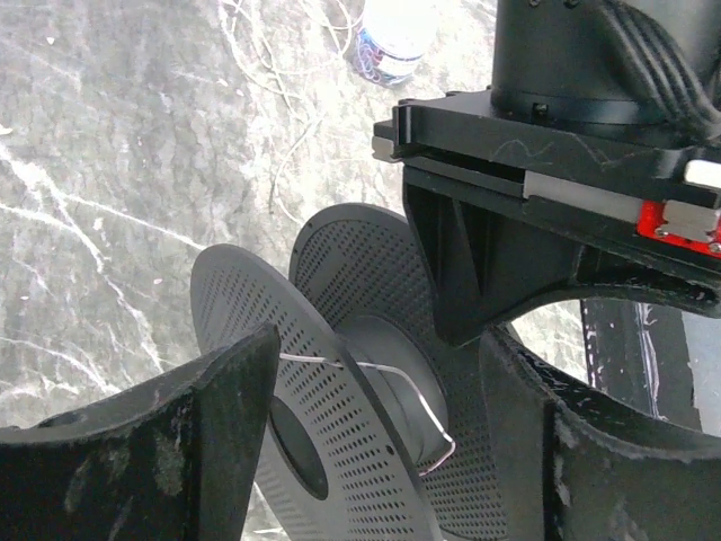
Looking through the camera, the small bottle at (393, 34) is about 38.8 cm away.
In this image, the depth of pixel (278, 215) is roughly 37.4 cm.
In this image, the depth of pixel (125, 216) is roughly 34.5 cm.
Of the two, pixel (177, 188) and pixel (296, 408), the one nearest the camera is pixel (296, 408).
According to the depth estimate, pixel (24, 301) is 31.6 cm from the camera.
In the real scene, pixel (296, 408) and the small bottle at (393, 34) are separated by 31.4 cm, point to point.
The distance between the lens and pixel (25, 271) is 32.1 cm.
